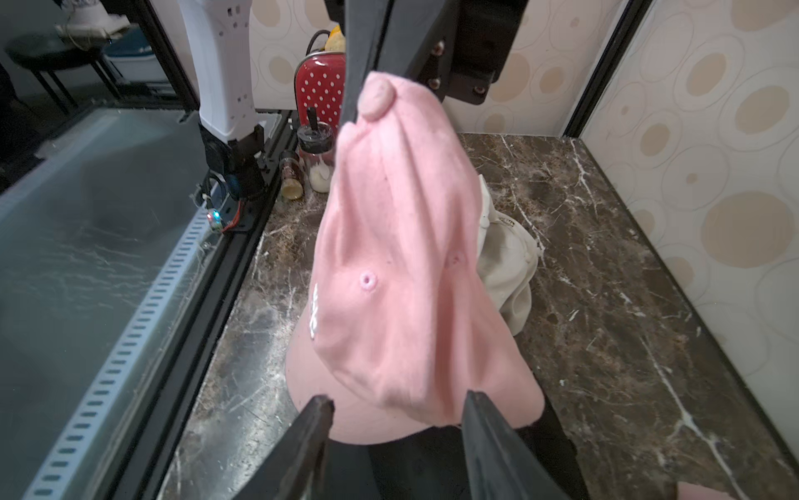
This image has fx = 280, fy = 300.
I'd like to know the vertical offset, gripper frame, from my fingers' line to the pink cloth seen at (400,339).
up by 0.012 m
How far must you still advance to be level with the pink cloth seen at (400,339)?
0.017 m
